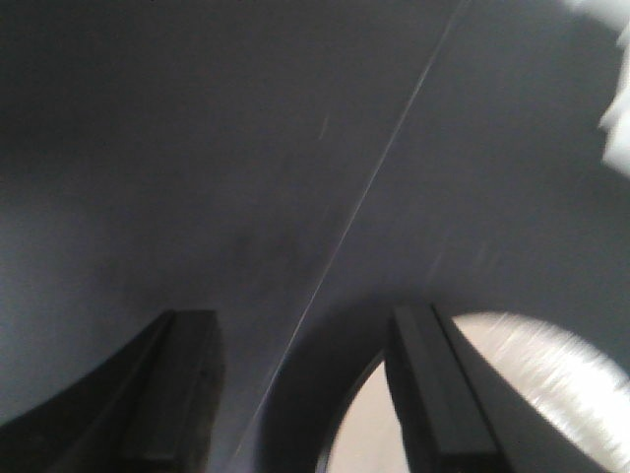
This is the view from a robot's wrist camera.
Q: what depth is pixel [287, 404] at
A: 28.8 centimetres.
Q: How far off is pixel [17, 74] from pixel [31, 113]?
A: 3.1 centimetres.
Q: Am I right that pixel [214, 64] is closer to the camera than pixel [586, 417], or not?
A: No.
